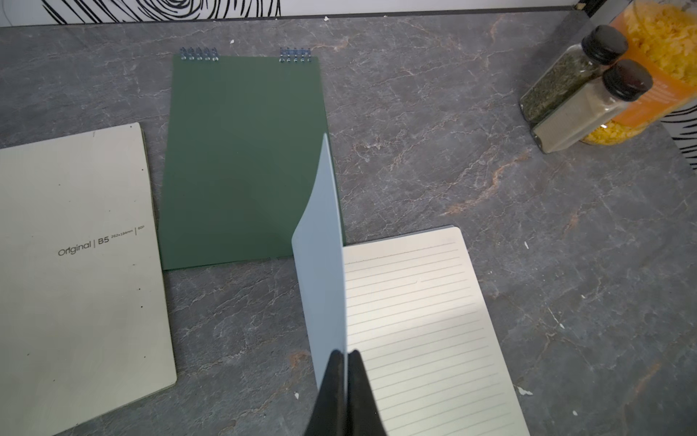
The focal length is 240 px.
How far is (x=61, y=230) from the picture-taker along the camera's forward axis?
238 mm

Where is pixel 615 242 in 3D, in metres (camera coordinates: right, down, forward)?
(0.353, 0.027, 0.320)

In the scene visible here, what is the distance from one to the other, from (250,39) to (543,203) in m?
0.459

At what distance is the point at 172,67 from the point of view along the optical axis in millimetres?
317

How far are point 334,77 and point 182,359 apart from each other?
35.9 centimetres

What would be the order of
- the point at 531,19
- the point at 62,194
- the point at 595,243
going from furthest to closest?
the point at 531,19 > the point at 595,243 > the point at 62,194

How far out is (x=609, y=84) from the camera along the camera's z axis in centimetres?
26.6

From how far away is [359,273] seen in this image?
0.869 feet

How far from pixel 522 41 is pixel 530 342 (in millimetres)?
458

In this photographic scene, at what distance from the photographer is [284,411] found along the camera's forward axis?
22.0 cm

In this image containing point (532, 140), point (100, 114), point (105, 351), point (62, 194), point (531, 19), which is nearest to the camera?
point (105, 351)

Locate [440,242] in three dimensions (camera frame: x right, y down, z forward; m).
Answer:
(0.111, 0.024, 0.288)

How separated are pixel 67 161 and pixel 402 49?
44.5 cm

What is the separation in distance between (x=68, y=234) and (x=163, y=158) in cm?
10.9

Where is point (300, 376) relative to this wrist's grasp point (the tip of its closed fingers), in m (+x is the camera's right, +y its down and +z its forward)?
(-0.044, 0.087, 0.135)

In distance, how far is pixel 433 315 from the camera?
26.1 centimetres

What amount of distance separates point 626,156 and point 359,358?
1.726 feet

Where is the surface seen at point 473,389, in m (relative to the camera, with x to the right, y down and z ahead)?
(0.127, 0.158, 0.243)

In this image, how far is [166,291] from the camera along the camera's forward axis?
0.238 m

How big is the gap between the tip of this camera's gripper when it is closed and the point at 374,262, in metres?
0.178

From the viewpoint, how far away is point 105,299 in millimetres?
224

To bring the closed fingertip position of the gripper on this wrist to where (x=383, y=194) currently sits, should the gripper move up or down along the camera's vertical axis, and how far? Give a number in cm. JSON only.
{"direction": "up", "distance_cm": 7.9}

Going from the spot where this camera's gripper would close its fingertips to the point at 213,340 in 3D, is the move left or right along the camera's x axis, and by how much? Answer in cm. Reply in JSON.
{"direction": "left", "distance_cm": 12.6}

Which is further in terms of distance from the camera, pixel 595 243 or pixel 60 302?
pixel 595 243

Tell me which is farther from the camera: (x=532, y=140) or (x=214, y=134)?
(x=532, y=140)

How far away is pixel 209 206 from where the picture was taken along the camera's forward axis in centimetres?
26.7
